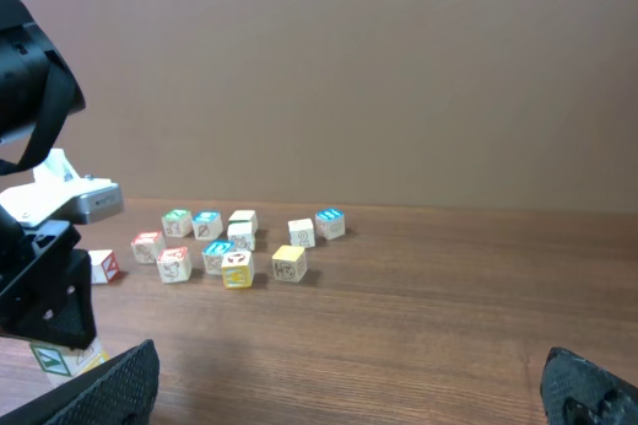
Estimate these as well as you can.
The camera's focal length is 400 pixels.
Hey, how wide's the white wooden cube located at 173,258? 3.6cm
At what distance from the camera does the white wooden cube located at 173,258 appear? 46.0cm
